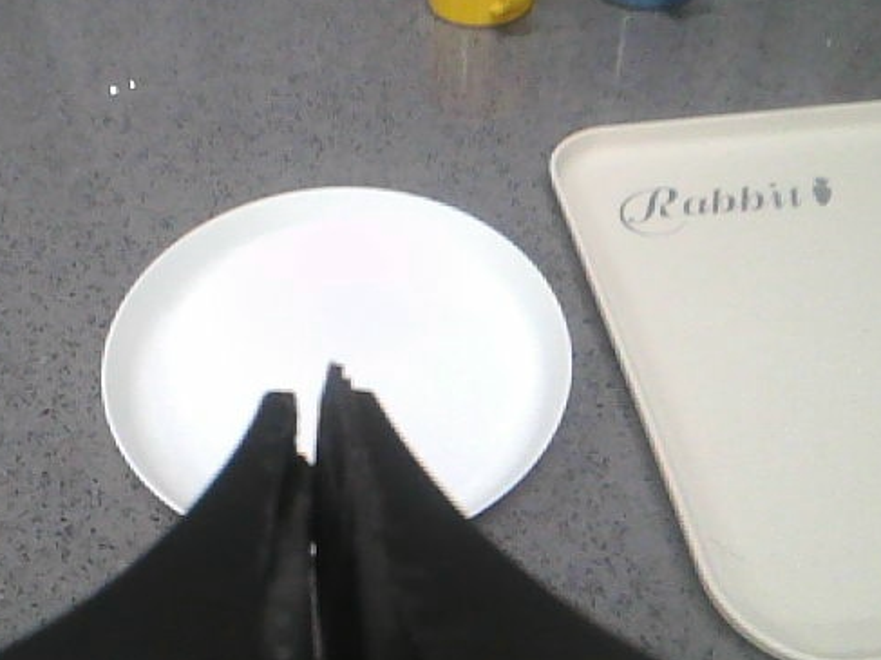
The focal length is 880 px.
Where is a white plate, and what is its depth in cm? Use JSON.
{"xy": [388, 284], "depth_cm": 40.1}
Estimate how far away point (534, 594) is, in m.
0.073
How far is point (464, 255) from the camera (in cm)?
39.6
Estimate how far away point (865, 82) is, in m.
0.478
